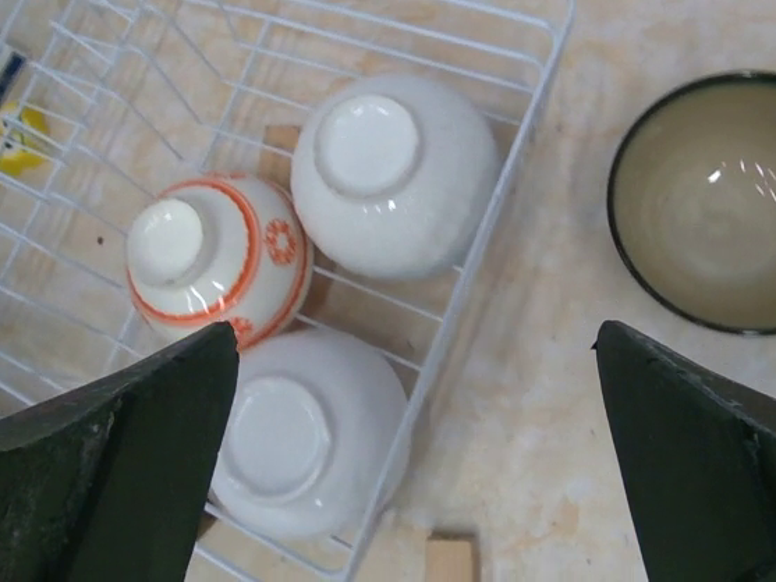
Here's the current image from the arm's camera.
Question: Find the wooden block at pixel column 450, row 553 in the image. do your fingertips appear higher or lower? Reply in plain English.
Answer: In the image, the fingertips appear higher than the wooden block at pixel column 450, row 553.

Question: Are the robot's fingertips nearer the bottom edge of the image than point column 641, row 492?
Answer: No.

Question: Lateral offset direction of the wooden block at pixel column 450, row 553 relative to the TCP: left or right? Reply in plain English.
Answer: My answer: right.

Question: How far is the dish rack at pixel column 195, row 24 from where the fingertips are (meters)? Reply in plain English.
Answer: Distance is 0.393 metres.

